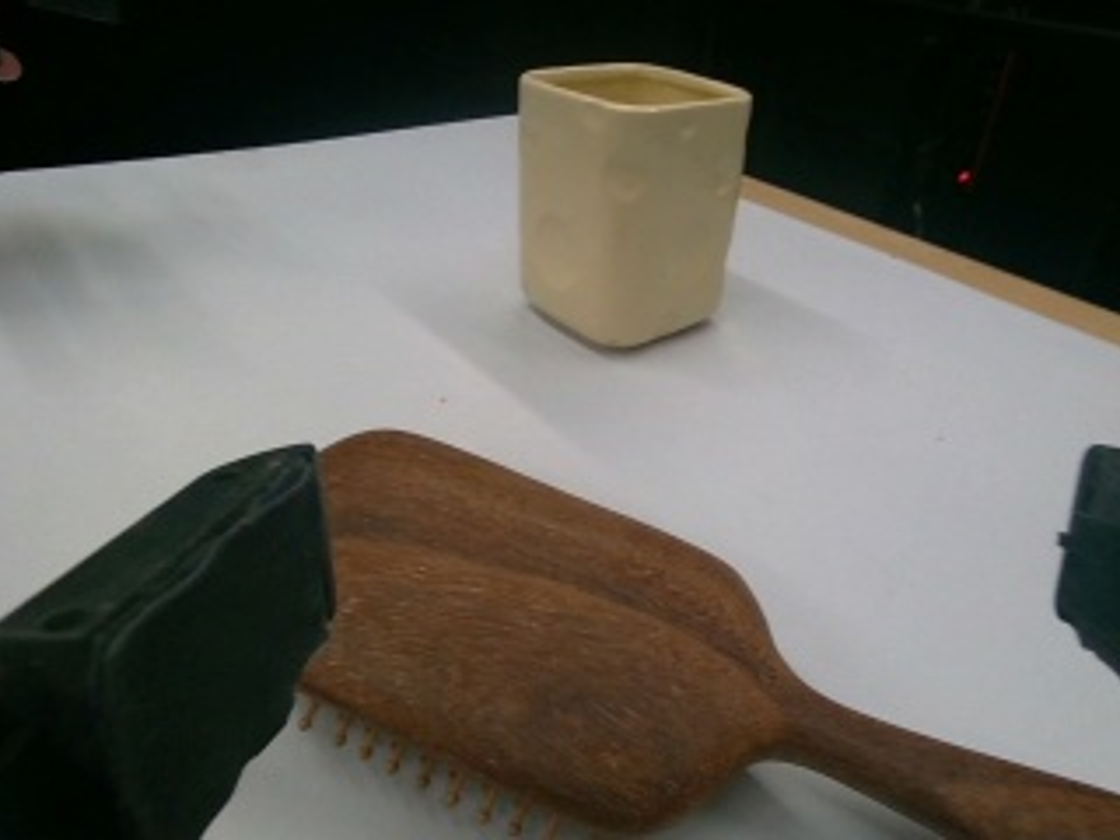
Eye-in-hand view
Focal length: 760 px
Input: If a horizontal line swept up the image from its bottom edge, which would it touch first, the hairbrush or the cup?
Output: the hairbrush
Input: Ranked by vertical place in the image, with rank 1 nearest the top edge, which of the cup or the hairbrush has the lower-numbered rank?
Output: the cup
Input: If both were the same real size, which would look bigger in the photo: the hairbrush or the cup?
Output: the hairbrush
